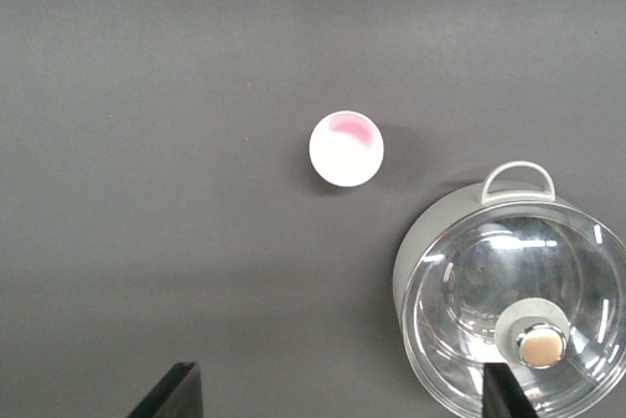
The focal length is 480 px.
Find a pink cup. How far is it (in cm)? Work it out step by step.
Location: (346, 148)
Opposite edges: (346, 111), (346, 187)
Span in pixels = 187 − 111 = 76 px
Physical span ≈ 8.4 cm
Depth = focal length × physical span / span in pixels = 480 × 8.4 / 76 = 53.1 cm
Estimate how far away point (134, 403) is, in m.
0.644
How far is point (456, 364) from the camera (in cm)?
51.8
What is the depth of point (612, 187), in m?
0.582
